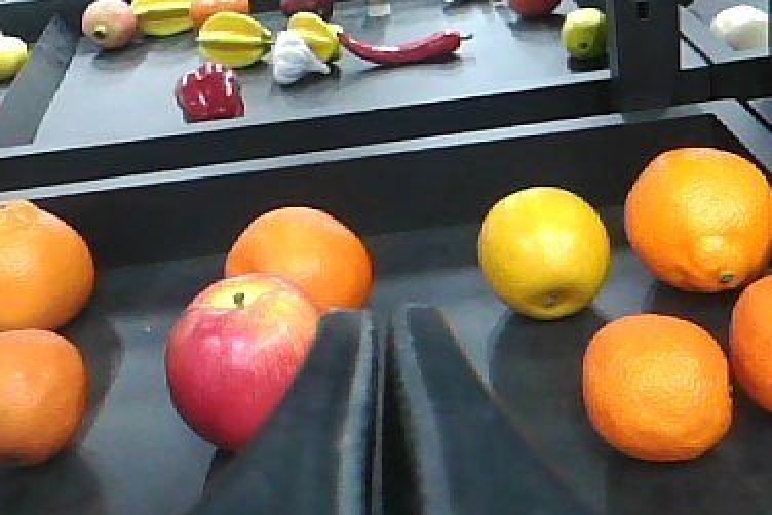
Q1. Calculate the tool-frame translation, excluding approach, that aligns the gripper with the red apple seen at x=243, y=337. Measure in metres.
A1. Left 0.069 m / down 0.228 m

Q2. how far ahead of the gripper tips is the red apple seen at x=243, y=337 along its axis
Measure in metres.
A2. 0.369 m

